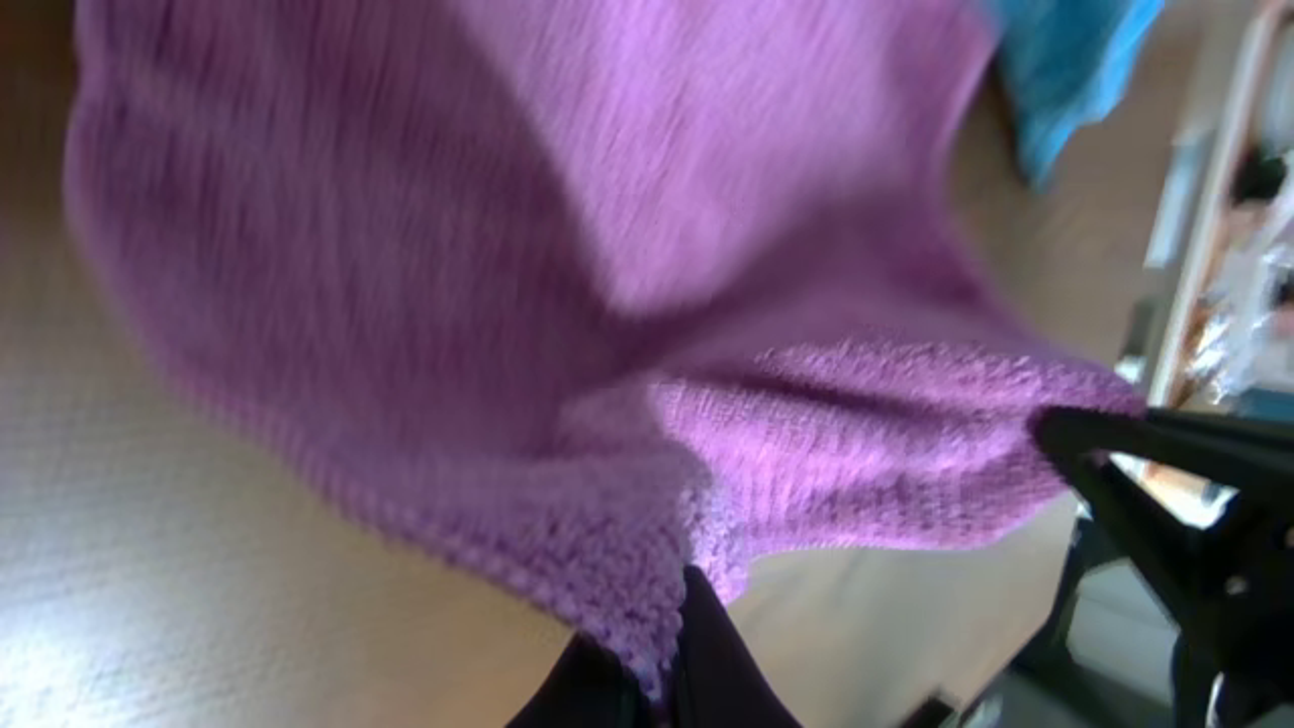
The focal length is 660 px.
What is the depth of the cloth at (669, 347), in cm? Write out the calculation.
Physical size ≈ 24.5 cm
Endpoints: (146, 347), (1054, 347)
Apparent size = 1054 − 146 = 908 px
Distance = focal length × physical size ÷ apparent size = 660 × 24.5 ÷ 908 = 17.8 cm
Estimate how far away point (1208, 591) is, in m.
0.183
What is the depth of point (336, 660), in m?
0.178
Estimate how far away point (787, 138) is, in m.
0.238
